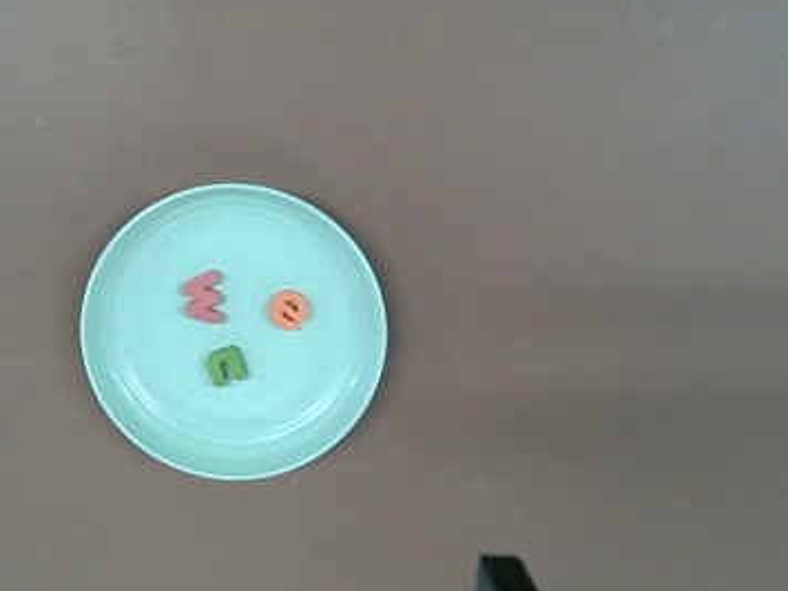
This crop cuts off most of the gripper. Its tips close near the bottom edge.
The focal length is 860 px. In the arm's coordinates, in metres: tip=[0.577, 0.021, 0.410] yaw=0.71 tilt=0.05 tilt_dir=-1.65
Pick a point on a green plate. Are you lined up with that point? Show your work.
Green plate: at (326, 392)
Going straight down, the gripper lands at: (287, 260)
Gap right in the image ≈ 0.025 m
Gap up in the image ≈ -0.091 m
Image right, in the arm's axes = (cos(yaw), sin(yaw)) = (cos(0.71), sin(0.71)) = (0.758, 0.652)
Image up, in the arm's axes = (-sin(yaw), cos(yaw)) = (-0.652, 0.758)
Move = gap right × image right + gap up × image up = 0.025 × (0.758, 0.652) + (-0.091) × (-0.652, 0.758) = (0.078, -0.053) m
Goal = tip + move = (0.577, 0.021) + (0.078, -0.053) = (0.655, -0.032) m
Distance to move = √(0.078² + (-0.053)²) = 0.094 m
Lined up (within 0.02 m)? 0.094 ≥ 0.02, so no
